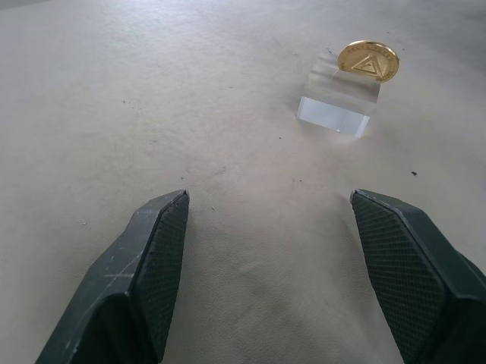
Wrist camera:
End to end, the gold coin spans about 24 mm.
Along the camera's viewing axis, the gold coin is 125 mm out.
